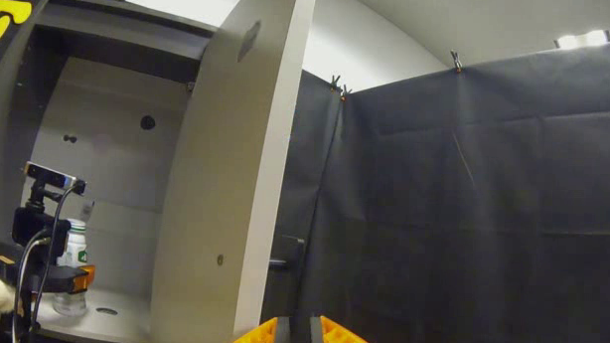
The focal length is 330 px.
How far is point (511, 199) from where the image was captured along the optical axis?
821 mm

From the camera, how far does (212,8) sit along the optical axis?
136.1cm

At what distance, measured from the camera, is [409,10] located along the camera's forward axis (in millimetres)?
2178

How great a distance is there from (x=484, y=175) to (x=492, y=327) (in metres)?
0.549

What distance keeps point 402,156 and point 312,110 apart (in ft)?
1.569

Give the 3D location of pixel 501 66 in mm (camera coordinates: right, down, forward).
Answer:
(692, -421, 913)

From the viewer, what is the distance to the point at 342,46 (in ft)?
6.111

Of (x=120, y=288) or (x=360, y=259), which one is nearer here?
(x=120, y=288)

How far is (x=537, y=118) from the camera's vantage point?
79.1 centimetres

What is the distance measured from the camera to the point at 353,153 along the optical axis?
1.414 m

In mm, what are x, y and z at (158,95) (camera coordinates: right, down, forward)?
(-378, -222, 740)

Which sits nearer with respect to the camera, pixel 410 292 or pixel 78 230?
pixel 78 230

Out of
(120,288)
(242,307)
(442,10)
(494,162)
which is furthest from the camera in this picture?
(442,10)

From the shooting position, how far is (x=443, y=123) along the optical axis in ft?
3.520

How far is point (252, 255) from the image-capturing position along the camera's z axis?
0.152 meters

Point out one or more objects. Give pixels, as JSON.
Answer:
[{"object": "open cabinet door", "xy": [228, 185]}]

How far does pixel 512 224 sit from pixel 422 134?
0.511 meters

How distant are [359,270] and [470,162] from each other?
64.3cm
